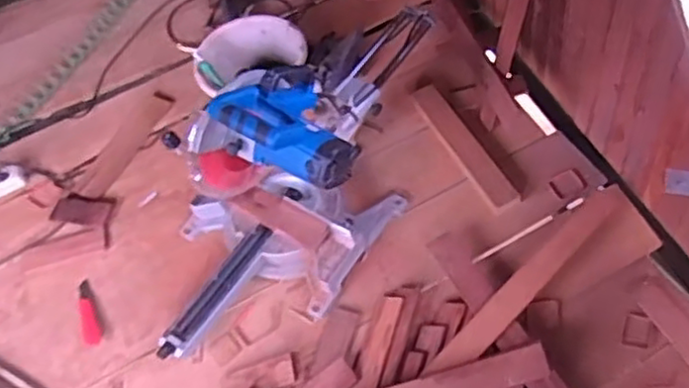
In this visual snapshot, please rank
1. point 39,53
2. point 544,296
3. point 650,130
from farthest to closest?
1. point 39,53
2. point 544,296
3. point 650,130

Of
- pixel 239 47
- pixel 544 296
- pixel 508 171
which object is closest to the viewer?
pixel 544 296

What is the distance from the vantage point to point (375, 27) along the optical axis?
6.384 ft

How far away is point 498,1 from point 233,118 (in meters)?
0.938

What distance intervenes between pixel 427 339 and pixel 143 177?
83.1 cm

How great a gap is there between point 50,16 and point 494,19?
130.6 cm

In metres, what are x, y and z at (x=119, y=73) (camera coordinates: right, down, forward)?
(-0.649, -0.362, 2.136)

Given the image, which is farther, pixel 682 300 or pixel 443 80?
pixel 443 80

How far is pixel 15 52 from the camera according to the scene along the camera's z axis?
2120 millimetres

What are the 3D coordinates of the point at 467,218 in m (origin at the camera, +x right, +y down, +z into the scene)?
(0.304, 0.059, 1.628)

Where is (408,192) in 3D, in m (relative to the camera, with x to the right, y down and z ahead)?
(0.169, -0.005, 1.728)

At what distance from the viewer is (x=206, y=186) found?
145.6 centimetres

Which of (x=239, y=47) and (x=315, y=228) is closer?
(x=315, y=228)

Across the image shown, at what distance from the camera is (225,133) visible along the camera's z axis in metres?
1.332

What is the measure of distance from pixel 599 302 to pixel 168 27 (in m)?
1.459

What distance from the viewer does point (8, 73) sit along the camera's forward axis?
82.99 inches

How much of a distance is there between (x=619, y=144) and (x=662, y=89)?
25.2 centimetres

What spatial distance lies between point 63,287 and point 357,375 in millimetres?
743

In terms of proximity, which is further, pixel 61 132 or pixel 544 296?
pixel 61 132

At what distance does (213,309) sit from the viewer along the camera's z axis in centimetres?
159.6

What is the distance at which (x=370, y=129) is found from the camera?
176.5cm

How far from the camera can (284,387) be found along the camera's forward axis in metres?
1.528

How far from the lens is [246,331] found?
1615mm
